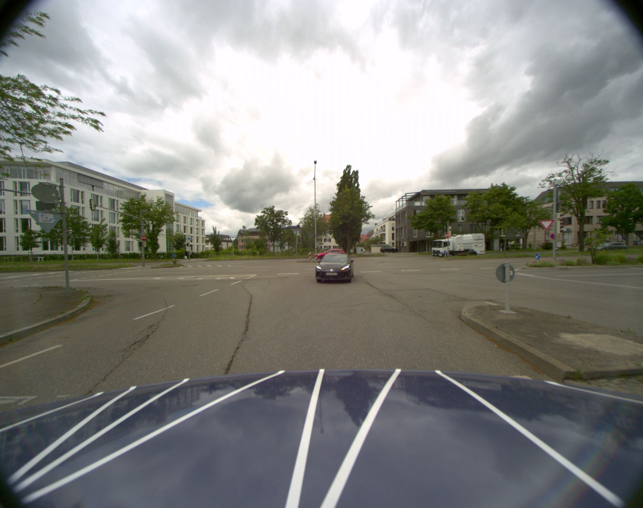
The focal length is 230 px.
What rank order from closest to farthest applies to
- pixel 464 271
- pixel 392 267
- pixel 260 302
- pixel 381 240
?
pixel 260 302 < pixel 464 271 < pixel 392 267 < pixel 381 240

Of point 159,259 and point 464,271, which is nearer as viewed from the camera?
point 464,271

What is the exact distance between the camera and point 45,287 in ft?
42.4

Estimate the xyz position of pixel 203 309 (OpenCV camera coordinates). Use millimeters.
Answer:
(-3648, 1626, 6877)

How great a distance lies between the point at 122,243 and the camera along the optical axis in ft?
196

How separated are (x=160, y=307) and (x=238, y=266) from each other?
18.2 metres

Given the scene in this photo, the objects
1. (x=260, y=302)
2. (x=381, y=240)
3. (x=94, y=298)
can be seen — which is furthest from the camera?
(x=381, y=240)

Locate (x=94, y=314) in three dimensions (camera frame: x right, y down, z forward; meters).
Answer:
(-6.79, 1.72, 6.73)

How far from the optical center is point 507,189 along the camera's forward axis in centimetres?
3729

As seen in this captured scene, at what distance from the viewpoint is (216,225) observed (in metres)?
49.6

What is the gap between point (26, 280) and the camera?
1666 centimetres

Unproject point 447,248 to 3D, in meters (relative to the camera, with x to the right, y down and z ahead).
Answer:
(16.02, -1.02, 28.93)

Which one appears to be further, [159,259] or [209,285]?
[159,259]

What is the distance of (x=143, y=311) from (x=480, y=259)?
26.4 metres

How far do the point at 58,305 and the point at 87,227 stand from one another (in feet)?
84.1

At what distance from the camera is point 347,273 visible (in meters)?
11.8

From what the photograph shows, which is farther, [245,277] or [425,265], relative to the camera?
[425,265]

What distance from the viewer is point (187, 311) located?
6.77 meters

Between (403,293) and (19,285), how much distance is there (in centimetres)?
2280

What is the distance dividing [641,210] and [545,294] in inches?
2320

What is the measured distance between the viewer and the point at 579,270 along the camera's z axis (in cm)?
1205

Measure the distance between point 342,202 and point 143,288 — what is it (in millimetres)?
30675

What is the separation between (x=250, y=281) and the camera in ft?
44.4
